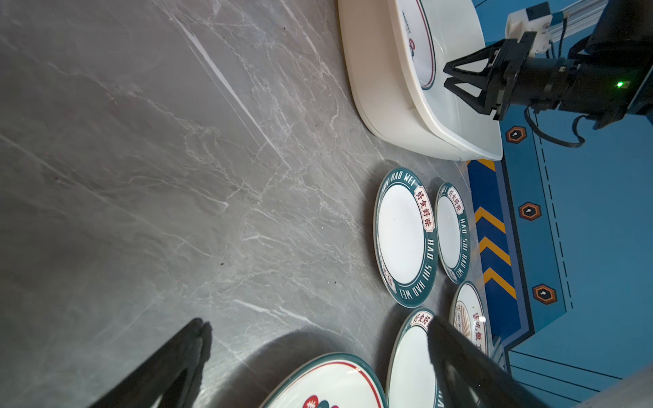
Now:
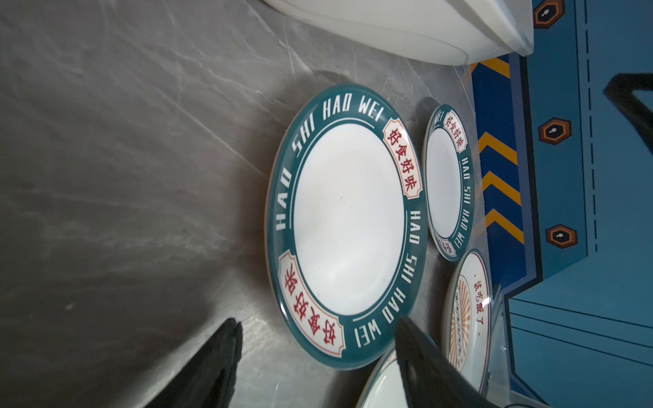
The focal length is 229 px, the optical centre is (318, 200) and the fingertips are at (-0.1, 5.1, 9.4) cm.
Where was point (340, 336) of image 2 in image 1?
[394, 287]
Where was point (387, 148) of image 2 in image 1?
[415, 200]
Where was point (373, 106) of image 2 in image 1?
[410, 178]
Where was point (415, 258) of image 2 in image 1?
[430, 267]
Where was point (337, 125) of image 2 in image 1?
[395, 184]
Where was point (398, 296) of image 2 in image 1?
[420, 285]
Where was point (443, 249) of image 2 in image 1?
[449, 273]
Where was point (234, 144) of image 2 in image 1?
[360, 186]
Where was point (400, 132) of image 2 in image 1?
[423, 193]
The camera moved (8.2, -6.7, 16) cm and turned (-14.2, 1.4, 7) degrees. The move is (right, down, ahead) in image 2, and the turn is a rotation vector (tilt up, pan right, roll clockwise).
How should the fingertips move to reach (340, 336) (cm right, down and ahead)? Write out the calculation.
Match in image 1: (394, 287)
Lens distortion: small
Without the rotation = (394, 287) rotated by (14.2, -1.4, -7) degrees = (390, 217)
Shift in y = 217 - 336 = -119 px
Pixels from centre = 217 - 200 = 17 px
Depth = (focal length · move down - pixels from centre · move ahead) / shift = (229 · (-6.7) - 17 · 16) / (-119) = (-1534.3 - 272) / (-119) = -1806.3 / (-119) = 15.2 cm
Right of the camera ≈ 1.5 cm
Down from the camera ≈ 8.5 cm
Offset = (right, down, depth) - fingertips = (1.5, 8.5, 15.2) - (-0.1, 5.1, 9.4) = (1.6, 3.4, 5.8) cm
Would the fingertips close on that exact spot? no
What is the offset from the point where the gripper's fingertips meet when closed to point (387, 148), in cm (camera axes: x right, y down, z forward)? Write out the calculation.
Match in image 1: (415, 200)
Lens distortion: small
Without the rotation = (415, 200) rotated by (14.2, -1.4, -7) degrees = (408, 130)
Shift in x = 408 - 387 = 21 px
Pixels from centre = 408 - 318 = 90 px
Depth = (focal length · move right - pixels from centre · move ahead) / shift = (229 · 8.2 - 90 · 16) / 21 = (1877.8 - 1440) / 21 = 437.8 / 21 = 20.8 cm
Right of the camera ≈ 6.2 cm
Down from the camera ≈ -4.5 cm
Offset = (right, down, depth) - fingertips = (6.2, -4.5, 20.8) - (-0.1, 5.1, 9.4) = (6.3, -9.6, 11.4) cm
Would the fingertips close on that exact spot? no
